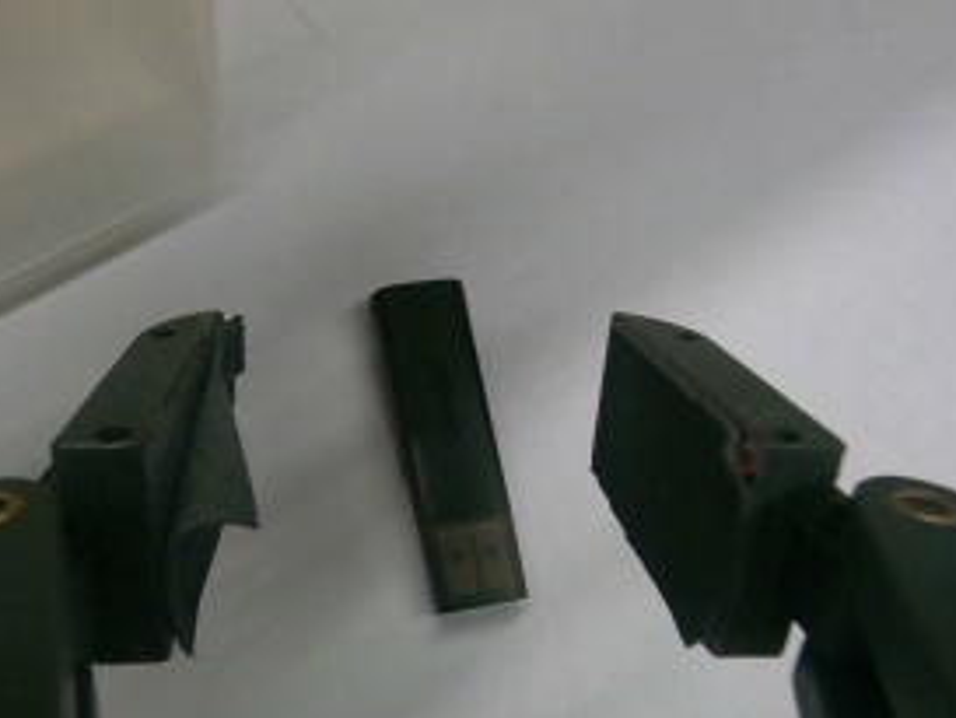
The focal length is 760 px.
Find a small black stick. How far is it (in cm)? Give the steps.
Pixel: (446, 436)
Endpoints: (412, 284), (482, 603)
Size in the image = √((482 − 412)² + (603 − 284)²) = 327 px
Real size ≈ 6.0 cm
Distance = focal length × real size / size in the image = 760 × 6.0 / 327 = 13.9 cm
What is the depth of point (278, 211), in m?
0.156
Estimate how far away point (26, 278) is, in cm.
14.5
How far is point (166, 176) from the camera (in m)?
0.155
